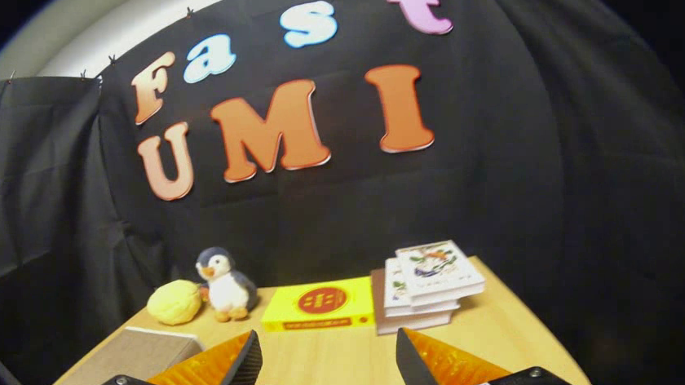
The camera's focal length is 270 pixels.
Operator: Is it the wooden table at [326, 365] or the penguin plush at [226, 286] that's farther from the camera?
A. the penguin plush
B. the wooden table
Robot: A.
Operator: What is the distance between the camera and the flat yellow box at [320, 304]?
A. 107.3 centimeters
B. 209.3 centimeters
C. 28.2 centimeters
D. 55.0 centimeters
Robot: D.
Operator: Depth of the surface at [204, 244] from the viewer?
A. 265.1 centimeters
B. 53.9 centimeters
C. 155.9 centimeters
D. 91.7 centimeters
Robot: D.
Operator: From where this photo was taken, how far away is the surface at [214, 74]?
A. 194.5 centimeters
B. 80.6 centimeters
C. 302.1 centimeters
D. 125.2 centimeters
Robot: B.
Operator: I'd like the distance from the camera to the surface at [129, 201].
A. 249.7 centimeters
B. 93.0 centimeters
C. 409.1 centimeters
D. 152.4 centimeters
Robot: B.
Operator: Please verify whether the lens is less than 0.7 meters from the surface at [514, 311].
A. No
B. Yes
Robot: B.
